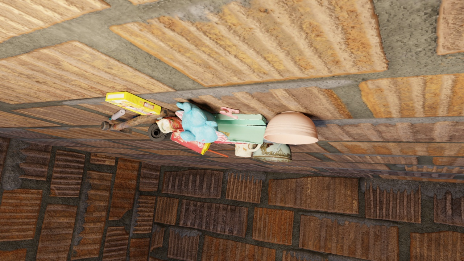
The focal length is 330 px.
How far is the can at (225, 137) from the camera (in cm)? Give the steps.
Opposite edges: (216, 139), (248, 143)
Actual span parallel to the image plane ≈ 11.0 cm
Span in pixels = √((248 − 216)² + (143 − 139)²) = 32 px
Distance = focal length × actual span / span in pixels = 330 × 11.0 / 32 = 113.4 cm
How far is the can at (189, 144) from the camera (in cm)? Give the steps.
Opposite edges: (172, 133), (208, 149)
Actual span parallel to the image plane ≈ 13.1 cm
Span in pixels = √((208 − 172)² + (149 − 133)²) = 39 px
Distance = focal length × actual span / span in pixels = 330 × 13.1 / 39 = 110.8 cm
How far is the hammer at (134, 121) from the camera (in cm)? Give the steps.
Opposite edges: (101, 128), (168, 113)
Actual span parallel to the image plane ≈ 23.7 cm
Span in pixels = √((168 − 101)² + (128 − 113)²) = 69 px
Distance = focal length × actual span / span in pixels = 330 × 23.7 / 69 = 113.3 cm
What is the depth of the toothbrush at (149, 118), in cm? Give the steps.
Opposite edges: (133, 117), (164, 116)
Actual span parallel to the image plane ≈ 10.9 cm
Span in pixels = √((164 − 133)² + (117 − 116)²) = 31 px
Distance = focal length × actual span / span in pixels = 330 × 10.9 / 31 = 116.0 cm
